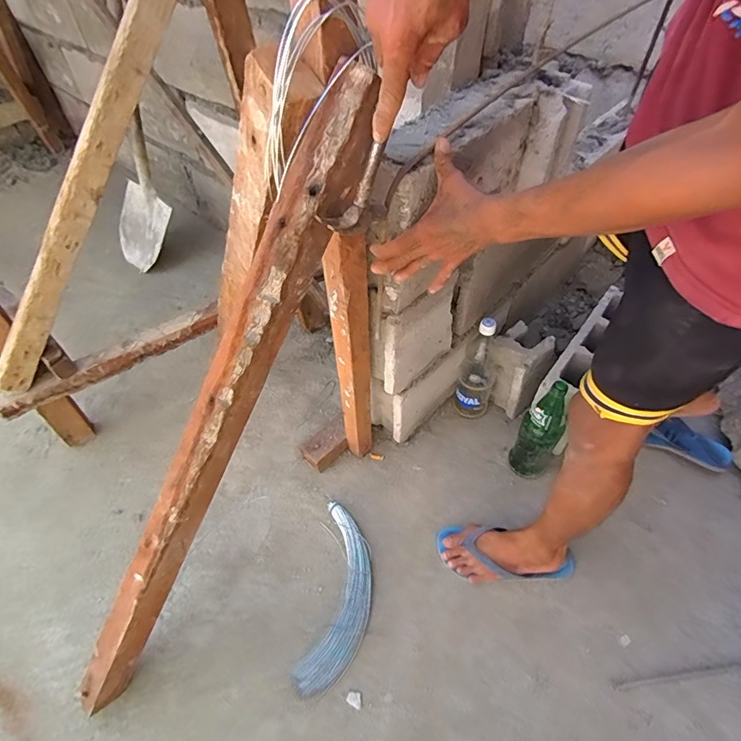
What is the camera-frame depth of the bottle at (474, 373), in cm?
95.7
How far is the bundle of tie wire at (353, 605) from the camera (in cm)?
80.2
